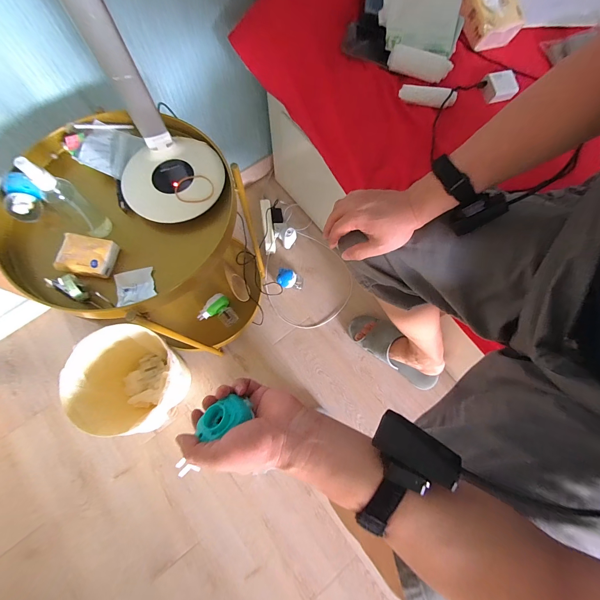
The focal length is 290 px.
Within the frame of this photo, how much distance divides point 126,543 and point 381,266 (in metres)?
0.916

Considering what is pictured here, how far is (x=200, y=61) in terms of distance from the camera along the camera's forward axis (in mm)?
673

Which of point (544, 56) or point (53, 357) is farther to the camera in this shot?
point (53, 357)

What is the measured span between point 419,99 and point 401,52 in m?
0.099

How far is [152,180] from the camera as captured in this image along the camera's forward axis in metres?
0.480

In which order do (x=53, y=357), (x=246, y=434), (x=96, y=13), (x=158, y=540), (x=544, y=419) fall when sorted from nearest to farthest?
(x=246, y=434) < (x=96, y=13) < (x=544, y=419) < (x=158, y=540) < (x=53, y=357)

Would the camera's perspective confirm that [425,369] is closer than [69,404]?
No

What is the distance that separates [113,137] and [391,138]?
1.701 ft

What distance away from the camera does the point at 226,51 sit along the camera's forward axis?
68.9cm

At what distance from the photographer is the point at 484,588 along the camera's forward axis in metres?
0.221

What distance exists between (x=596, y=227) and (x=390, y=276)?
26.1cm

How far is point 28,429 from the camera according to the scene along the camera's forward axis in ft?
2.642

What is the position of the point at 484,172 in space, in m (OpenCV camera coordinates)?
(0.228, -0.157, 0.360)

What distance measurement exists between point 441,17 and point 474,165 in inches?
16.93

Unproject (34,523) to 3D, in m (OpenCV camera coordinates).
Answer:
(-0.669, 0.562, 0.733)

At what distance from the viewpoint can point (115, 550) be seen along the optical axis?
730 millimetres

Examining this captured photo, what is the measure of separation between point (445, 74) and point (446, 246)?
1.293ft

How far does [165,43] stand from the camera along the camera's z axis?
2.001 ft

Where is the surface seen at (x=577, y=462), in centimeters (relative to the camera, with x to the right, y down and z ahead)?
(29.8, 17.4, 31.2)

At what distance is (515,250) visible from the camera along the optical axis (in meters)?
0.434

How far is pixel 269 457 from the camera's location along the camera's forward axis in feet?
0.896

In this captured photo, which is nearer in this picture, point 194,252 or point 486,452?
point 486,452

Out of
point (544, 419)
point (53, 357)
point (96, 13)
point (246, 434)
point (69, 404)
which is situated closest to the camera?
point (246, 434)
